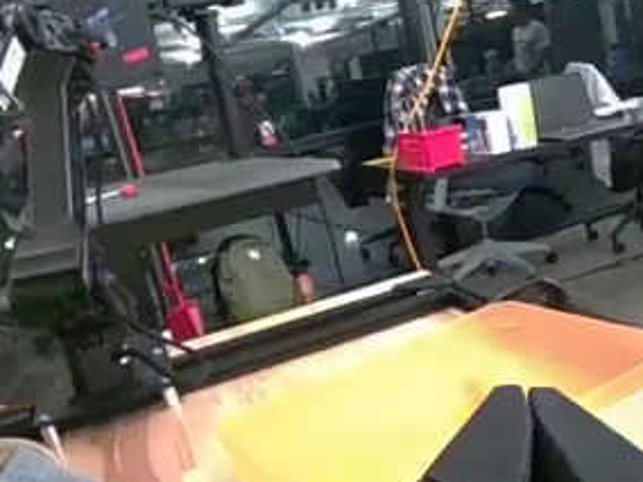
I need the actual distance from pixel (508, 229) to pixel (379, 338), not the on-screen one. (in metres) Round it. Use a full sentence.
The real-world distance between pixel (508, 229) and pixel (379, 338) is approximately 3.1 metres.
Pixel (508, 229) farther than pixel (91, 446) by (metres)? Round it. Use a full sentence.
Taking pixel (91, 446) as the reference, pixel (508, 229) is farther away by 3.1 metres.
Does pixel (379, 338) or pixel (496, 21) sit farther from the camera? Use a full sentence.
Of pixel (379, 338) and pixel (496, 21), the more distant from the viewpoint is pixel (496, 21).
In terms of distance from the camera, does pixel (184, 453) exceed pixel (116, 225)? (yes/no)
no
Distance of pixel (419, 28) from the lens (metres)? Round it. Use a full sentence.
In this image, the depth of pixel (419, 28) is roughly 4.1 metres.
